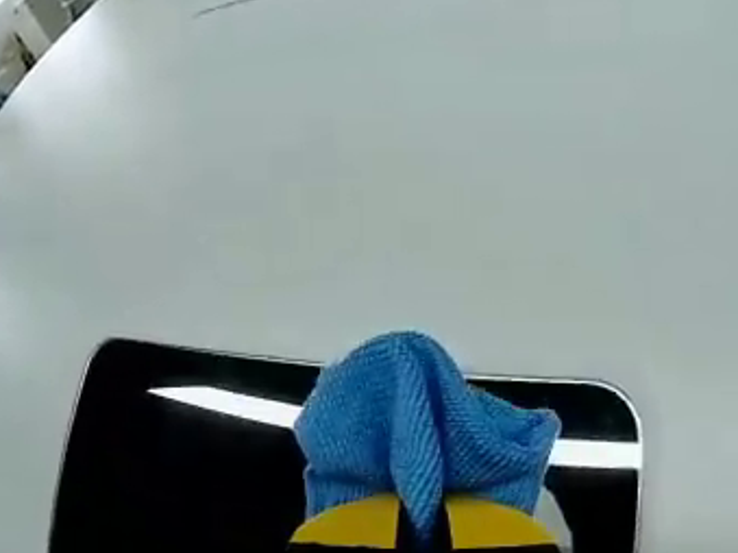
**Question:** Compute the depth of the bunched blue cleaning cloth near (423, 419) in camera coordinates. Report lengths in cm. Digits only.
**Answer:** 10.6

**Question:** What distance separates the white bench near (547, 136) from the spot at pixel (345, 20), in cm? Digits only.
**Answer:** 19.2

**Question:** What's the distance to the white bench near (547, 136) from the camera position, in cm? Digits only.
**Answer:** 19.6

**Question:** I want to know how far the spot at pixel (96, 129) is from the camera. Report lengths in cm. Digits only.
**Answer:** 32.8

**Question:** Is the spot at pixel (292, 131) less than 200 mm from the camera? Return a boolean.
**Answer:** false

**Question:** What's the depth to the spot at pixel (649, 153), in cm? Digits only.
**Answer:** 17.7

